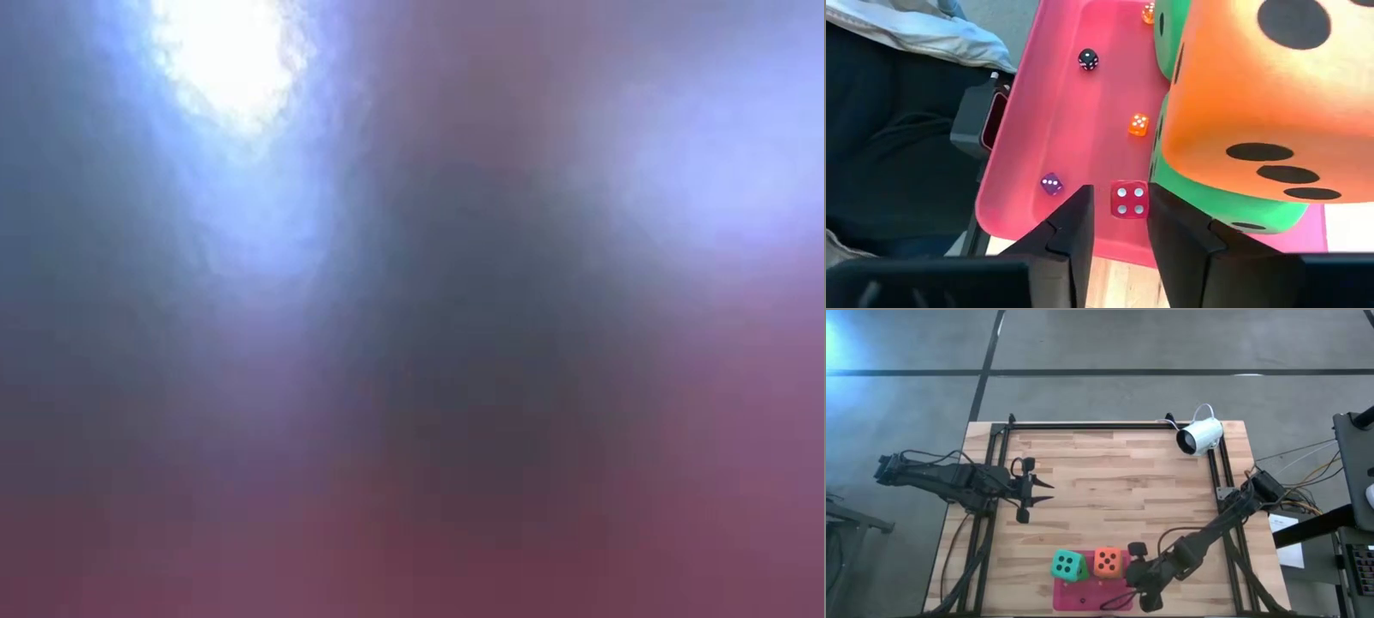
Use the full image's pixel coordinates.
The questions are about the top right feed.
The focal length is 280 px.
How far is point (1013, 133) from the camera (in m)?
0.194
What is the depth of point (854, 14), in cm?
39.2
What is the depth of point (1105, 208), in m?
0.215
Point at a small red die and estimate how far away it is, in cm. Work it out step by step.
Pixel: (1128, 199)
Endpoints: (1129, 181), (1129, 218)
Span in the image = 218 - 181 = 37 px
True span ~ 1.4 cm
Depth = focal length * true span / span in the image = 280 * 1.4 / 37 = 10.6 cm
